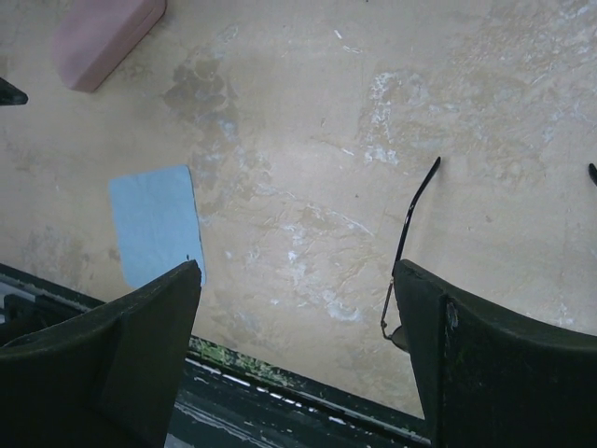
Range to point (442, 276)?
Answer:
30.1 cm.
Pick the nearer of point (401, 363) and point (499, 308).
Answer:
Point (499, 308).
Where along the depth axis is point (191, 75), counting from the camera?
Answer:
38.1 cm.
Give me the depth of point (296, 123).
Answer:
33.8 cm.
